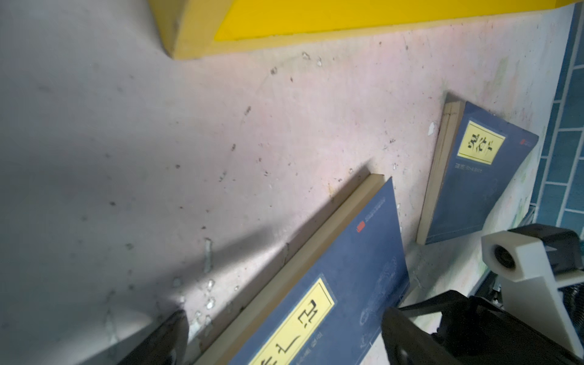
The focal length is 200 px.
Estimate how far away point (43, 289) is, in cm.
6.9
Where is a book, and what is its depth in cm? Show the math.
Location: (483, 147)
Edges: (467, 234), (493, 114)
Span in the image = √((493 − 467)² + (234 − 114)²) = 123 px
Actual span ≈ 14.1 cm
Depth = focal length × actual span / span in the image = 200 × 14.1 / 123 = 22.9 cm
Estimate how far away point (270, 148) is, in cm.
10.5
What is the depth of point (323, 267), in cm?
12.3
